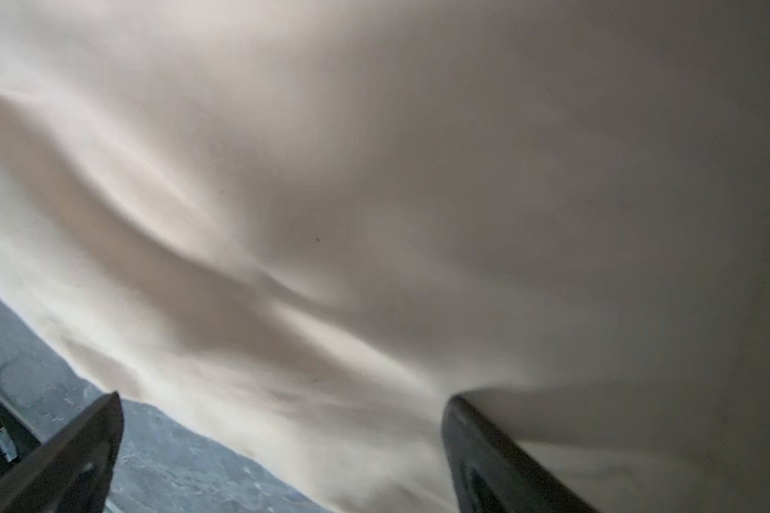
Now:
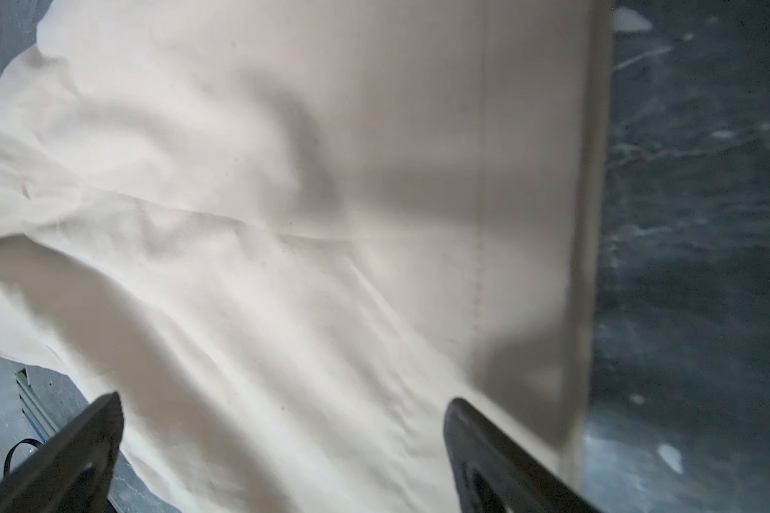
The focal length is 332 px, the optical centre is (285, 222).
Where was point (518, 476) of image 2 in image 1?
on the gripper
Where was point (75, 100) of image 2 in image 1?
out of view
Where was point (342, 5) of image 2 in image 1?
out of view
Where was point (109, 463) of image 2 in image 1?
on the gripper
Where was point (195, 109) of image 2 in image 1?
out of view
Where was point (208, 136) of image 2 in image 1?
out of view
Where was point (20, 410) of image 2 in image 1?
out of view
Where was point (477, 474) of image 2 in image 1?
on the gripper
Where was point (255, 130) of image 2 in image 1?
out of view
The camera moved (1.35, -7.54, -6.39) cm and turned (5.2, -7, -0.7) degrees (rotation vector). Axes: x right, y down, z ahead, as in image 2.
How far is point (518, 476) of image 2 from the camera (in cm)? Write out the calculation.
Same point in image 1: it moves with the camera, so can't triangulate
Estimated depth ~ 7.0 cm
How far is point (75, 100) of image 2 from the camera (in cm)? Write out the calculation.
Same point in image 1: out of view, so can't triangulate
Estimated depth ~ 19.2 cm
